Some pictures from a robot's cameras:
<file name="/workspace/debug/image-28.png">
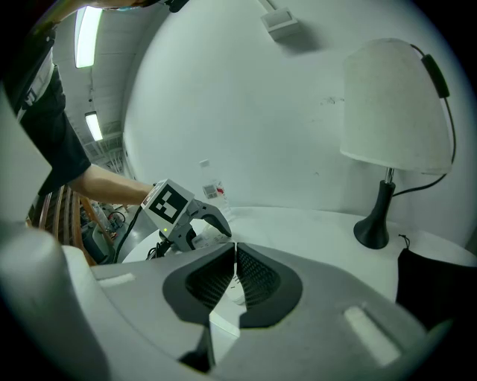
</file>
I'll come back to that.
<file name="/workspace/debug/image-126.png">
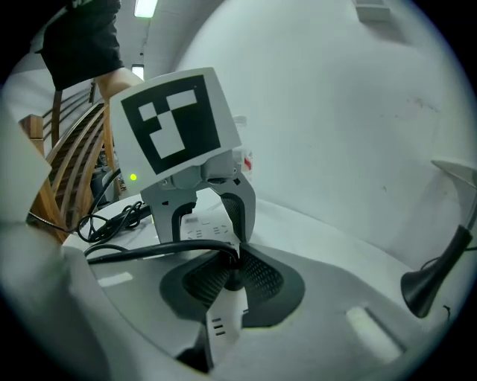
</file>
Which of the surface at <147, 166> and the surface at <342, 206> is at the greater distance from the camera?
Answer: The surface at <342, 206>
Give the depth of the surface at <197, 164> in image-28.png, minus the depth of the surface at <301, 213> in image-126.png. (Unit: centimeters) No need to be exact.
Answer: 28 cm
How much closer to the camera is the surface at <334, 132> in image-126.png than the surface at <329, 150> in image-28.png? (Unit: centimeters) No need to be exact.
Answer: 6 cm
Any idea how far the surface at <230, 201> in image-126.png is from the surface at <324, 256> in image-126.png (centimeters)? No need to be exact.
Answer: Roughly 18 cm
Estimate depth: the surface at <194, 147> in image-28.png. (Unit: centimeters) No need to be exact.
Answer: Roughly 52 cm
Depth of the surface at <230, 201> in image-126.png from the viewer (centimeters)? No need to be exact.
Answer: Roughly 15 cm
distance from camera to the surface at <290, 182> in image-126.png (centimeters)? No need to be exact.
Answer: Roughly 29 cm
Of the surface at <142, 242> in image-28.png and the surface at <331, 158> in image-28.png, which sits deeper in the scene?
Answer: The surface at <142, 242> in image-28.png
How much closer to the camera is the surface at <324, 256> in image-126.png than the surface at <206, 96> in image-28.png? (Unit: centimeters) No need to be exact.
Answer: 22 cm
